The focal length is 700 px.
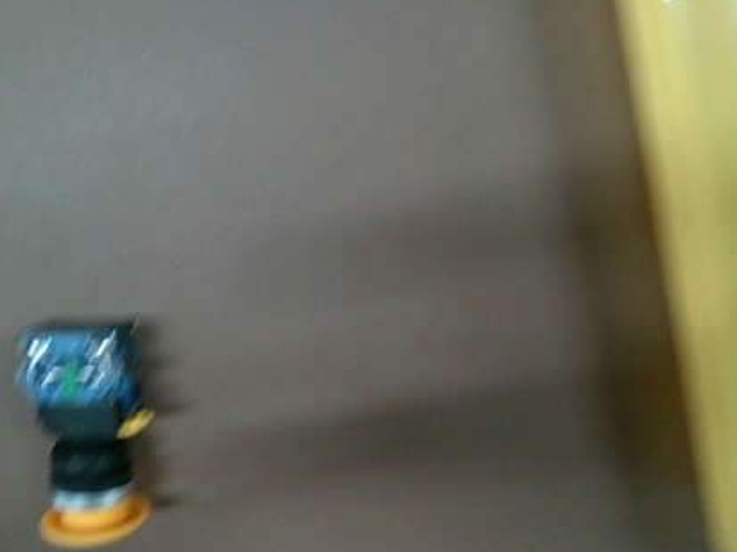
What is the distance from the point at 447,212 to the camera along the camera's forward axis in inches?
9.75

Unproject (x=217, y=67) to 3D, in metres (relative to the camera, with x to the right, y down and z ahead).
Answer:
(-0.052, -0.071, 0.240)

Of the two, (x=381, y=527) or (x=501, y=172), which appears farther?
(x=381, y=527)

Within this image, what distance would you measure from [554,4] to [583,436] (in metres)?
0.15

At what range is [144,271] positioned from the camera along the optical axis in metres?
0.25

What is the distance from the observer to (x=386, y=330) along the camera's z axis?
0.25m

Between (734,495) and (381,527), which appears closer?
(734,495)

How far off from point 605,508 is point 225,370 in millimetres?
154

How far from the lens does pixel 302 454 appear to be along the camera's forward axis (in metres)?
0.26

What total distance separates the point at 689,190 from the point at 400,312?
0.10 metres

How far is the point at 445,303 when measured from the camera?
9.95 inches

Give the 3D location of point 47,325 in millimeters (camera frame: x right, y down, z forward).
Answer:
(-121, 18, 252)

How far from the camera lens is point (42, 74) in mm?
239

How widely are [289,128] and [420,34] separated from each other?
0.05 m

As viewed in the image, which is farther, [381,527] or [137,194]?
[381,527]

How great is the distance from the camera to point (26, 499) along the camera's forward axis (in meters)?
0.26

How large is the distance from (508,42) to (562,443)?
144 millimetres

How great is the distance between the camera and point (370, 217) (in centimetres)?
24.8

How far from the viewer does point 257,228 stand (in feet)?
0.81

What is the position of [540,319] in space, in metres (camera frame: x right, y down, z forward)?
(0.061, 0.016, 0.253)

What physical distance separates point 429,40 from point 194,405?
0.15 m
